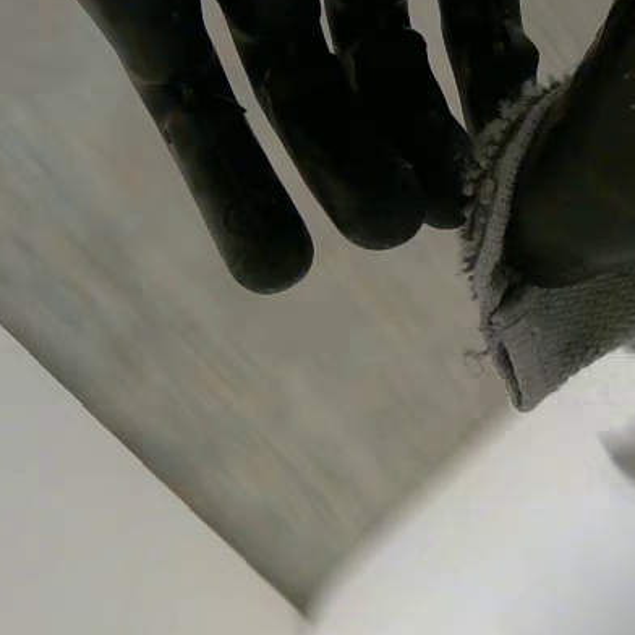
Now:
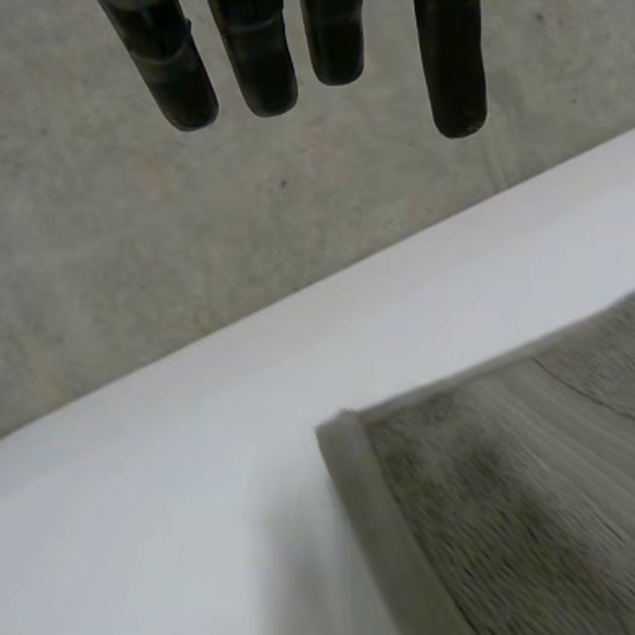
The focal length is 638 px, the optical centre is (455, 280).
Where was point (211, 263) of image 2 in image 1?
[460, 382]
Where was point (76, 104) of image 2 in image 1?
[317, 281]
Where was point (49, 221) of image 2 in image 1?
[321, 387]
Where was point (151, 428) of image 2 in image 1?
[476, 555]
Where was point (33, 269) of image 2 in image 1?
[319, 432]
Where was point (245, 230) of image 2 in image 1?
[480, 344]
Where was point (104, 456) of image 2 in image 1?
[445, 591]
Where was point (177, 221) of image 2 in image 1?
[421, 354]
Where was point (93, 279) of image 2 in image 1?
[367, 427]
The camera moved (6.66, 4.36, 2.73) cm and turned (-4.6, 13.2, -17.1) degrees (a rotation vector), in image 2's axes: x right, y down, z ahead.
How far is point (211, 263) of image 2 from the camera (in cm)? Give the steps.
In image 1: (460, 382)
Lens distortion: small
Without the rotation = (460, 382) rotated by (4.6, -13.2, 17.1) degrees = (290, 308)
Disparity in x = 290 - 211 = 79 px
Pixels from centre = 290 - 455 = -165 px
Depth = (focal length × move right - pixels from centre × move ahead) / disparity = (638 × 6.66 - (-165) × 2.73) / 79 = (4249.08 - (-450.45)) / 79 = 4699.53 / 79 = 59.5 cm
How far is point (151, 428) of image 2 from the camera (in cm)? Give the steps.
In image 1: (476, 555)
Lens distortion: small
Without the rotation = (476, 555) rotated by (4.6, -13.2, 17.1) degrees = (256, 477)
Disparity in x = 256 - 151 = 105 px
Pixels from centre = 256 - 455 = -199 px
Depth = (focal length × move right - pixels from centre × move ahead) / disparity = (638 × 6.66 - (-199) × 2.73) / 105 = (4249.08 - (-543.27)) / 105 = 4792.35 / 105 = 45.6 cm
